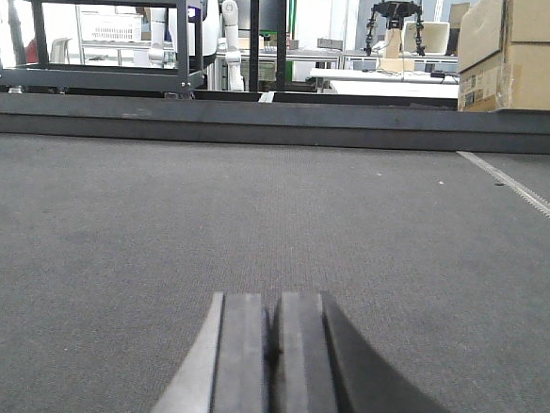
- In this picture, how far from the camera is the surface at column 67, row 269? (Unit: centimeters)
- 44.3 centimeters.
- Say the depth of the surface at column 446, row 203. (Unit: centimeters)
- Maybe 64.4 centimeters.
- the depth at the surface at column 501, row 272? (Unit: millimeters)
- The depth is 465 millimeters.
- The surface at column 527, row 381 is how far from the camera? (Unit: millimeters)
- The camera is 324 millimeters from the surface at column 527, row 381.
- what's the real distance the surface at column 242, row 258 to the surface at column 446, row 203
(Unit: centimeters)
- roughly 32.2 centimeters
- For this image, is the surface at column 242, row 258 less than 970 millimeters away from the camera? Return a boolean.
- true
